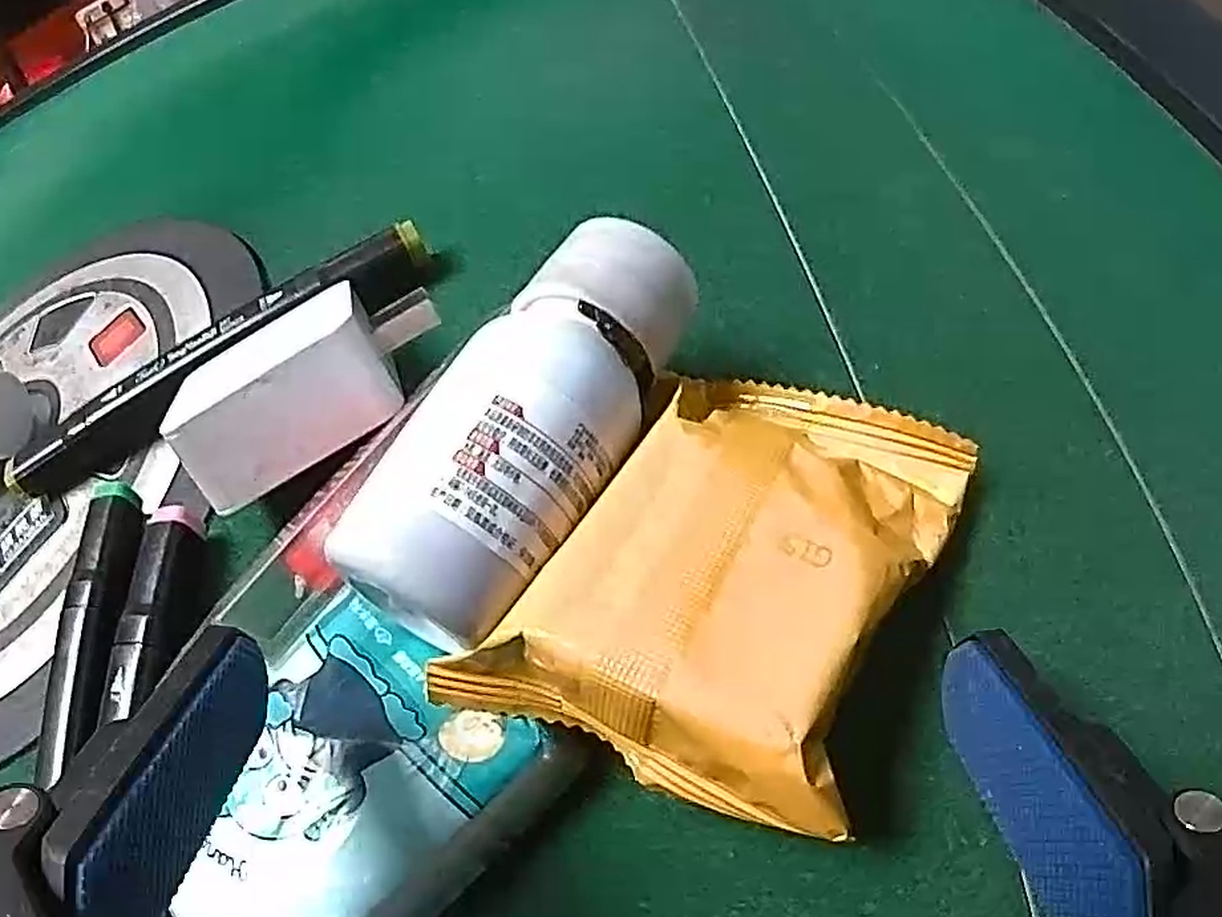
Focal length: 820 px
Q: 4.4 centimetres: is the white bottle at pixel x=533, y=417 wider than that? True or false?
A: False
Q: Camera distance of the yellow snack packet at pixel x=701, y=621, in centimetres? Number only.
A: 11.4
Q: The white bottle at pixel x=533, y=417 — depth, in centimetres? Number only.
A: 13.0
